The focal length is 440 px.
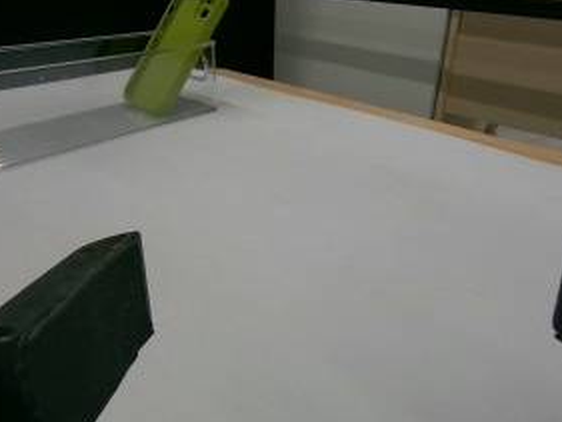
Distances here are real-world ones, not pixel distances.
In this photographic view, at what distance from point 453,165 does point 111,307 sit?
353 mm

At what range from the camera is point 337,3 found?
161.0cm

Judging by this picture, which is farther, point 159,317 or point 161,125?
point 161,125

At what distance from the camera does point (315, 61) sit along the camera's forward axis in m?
1.765

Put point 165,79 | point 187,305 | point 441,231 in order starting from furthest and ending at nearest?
point 165,79 > point 441,231 > point 187,305

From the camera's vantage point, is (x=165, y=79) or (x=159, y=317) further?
(x=165, y=79)

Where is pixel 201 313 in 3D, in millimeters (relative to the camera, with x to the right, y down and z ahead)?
(-39, 51, 219)

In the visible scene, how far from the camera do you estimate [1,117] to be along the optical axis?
34.7 cm

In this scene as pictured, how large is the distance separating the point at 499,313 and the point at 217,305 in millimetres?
145

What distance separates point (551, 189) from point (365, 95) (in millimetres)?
1407

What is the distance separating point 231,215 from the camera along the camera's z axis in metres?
0.302

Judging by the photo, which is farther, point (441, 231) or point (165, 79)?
point (165, 79)

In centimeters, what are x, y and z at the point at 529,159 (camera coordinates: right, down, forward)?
(22.9, -4.8, 38.5)

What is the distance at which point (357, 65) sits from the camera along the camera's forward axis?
1649 millimetres

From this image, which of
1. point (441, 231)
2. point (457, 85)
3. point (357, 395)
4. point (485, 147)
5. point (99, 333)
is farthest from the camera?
point (457, 85)

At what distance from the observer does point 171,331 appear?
8.21 inches

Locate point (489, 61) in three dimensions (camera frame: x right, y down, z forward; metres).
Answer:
(0.668, -0.481, 1.351)

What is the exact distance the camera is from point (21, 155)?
368 mm

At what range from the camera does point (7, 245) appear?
272mm

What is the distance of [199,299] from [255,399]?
0.225 feet

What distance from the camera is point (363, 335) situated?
0.204m

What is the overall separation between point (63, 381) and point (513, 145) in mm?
513

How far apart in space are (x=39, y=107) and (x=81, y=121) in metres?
0.037
